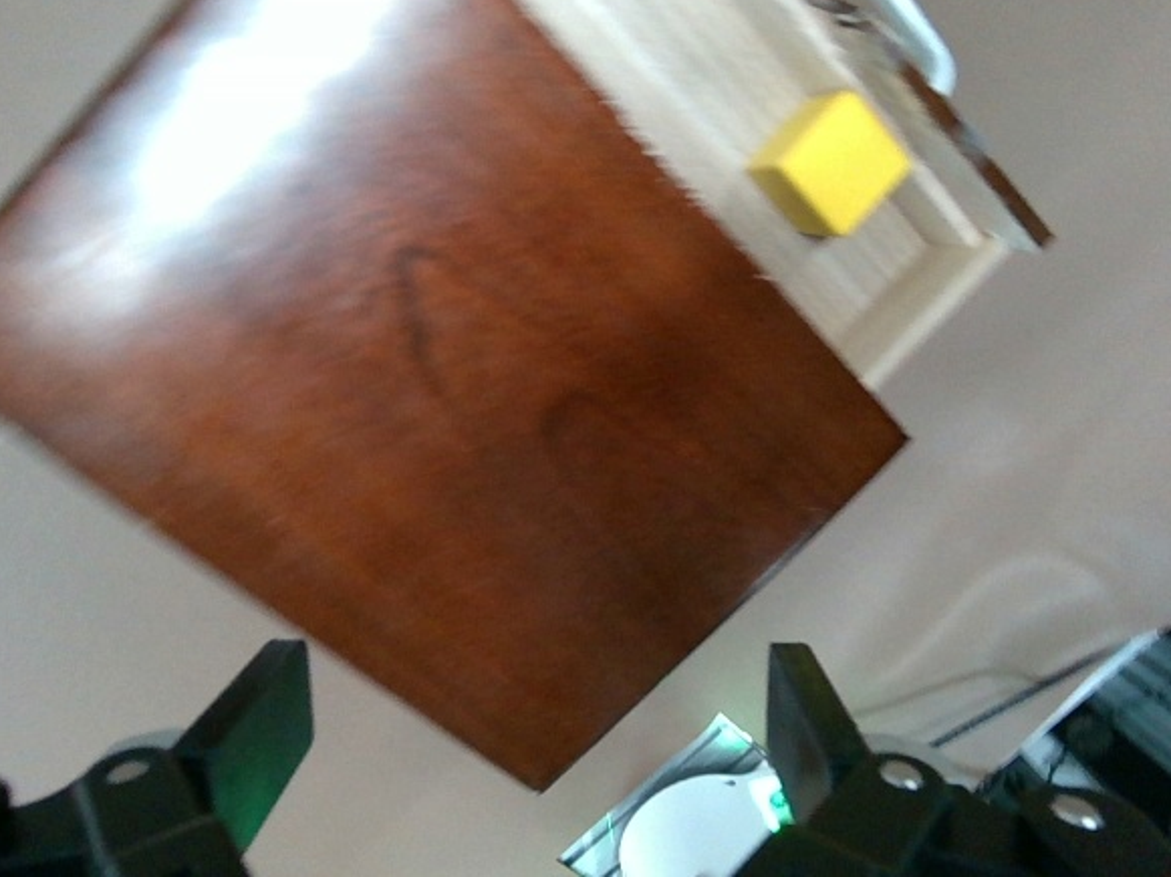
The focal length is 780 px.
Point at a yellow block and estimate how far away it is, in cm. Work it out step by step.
Pixel: (833, 162)
Opposite edges: (789, 122), (873, 206)
Size in pixels = √((873 − 789)² + (206 − 122)²) = 119 px
Real size ≈ 6.0 cm
Depth = focal length × real size ÷ size in pixels = 780 × 6.0 ÷ 119 = 39.3 cm
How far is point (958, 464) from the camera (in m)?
0.622
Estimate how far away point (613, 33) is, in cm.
38.6
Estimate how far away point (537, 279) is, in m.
0.319
